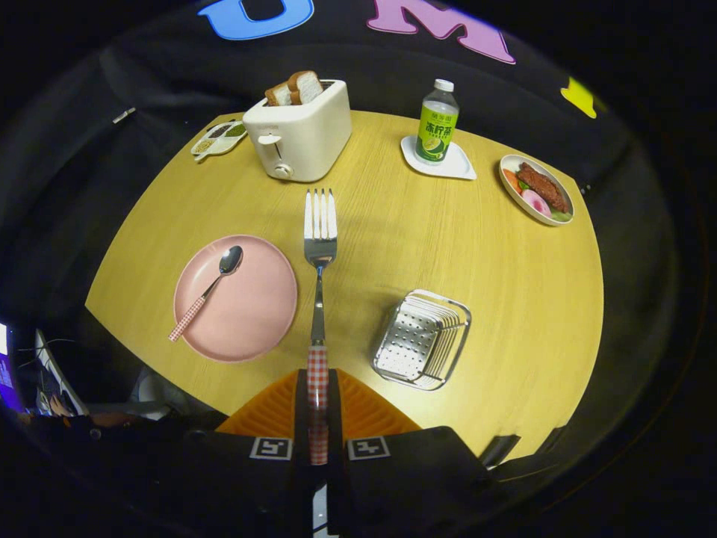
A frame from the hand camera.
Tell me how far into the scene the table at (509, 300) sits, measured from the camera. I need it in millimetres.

318 millimetres.

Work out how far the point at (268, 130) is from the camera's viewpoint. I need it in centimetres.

27.7 centimetres.

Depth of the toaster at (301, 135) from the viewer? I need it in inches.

11.4 inches.

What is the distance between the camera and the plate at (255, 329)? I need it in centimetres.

29.9 centimetres.

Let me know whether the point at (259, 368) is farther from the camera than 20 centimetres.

Yep.

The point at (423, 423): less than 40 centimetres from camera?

Yep.

